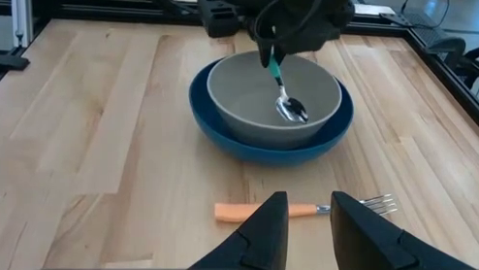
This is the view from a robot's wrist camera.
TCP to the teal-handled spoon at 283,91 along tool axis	34 centimeters
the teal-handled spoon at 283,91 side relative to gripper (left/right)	Left
